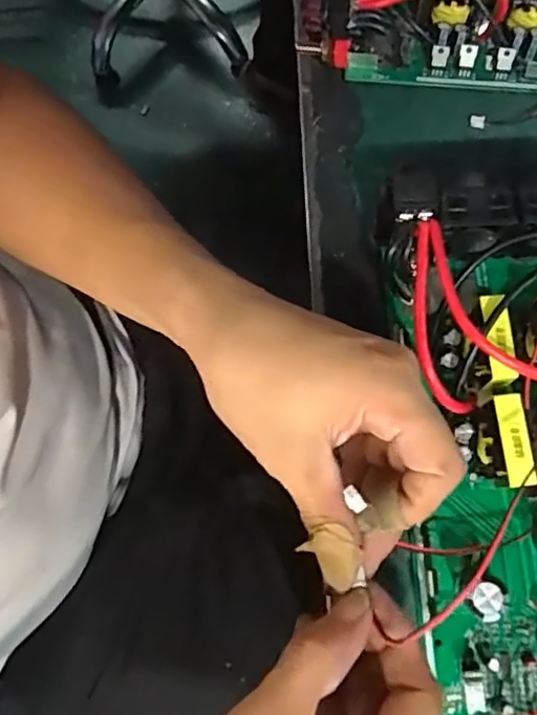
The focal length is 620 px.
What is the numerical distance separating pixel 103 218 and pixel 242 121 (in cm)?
98.5

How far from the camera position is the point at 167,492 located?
490 millimetres

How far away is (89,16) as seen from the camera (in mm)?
1356

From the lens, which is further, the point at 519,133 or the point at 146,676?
the point at 146,676

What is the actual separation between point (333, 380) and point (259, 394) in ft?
0.096

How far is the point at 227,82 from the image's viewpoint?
124.5cm

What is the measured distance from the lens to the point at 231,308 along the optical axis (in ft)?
0.828

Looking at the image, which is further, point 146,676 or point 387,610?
point 146,676

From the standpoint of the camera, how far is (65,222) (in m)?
0.324

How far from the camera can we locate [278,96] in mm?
1175

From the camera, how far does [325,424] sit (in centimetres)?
23.7

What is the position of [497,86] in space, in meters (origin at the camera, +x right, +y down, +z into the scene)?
(0.146, -0.173, 0.356)

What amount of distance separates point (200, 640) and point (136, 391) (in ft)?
0.584

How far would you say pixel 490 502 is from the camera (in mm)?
297

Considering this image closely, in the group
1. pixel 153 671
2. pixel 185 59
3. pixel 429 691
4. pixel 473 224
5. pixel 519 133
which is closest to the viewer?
pixel 429 691

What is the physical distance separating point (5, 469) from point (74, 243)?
4.73 inches

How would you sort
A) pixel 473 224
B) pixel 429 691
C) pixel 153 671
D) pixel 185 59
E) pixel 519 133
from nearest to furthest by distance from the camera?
pixel 429 691
pixel 473 224
pixel 519 133
pixel 153 671
pixel 185 59

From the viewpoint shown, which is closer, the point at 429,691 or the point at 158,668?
the point at 429,691

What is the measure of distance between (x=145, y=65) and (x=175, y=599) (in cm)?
118.3

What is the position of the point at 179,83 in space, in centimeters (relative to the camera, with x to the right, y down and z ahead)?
(-17.7, -58.5, 128.9)

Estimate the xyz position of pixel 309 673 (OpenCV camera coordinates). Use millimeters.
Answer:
(17, 105, 223)

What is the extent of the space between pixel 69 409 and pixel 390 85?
281mm

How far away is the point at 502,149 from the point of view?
35.5 cm
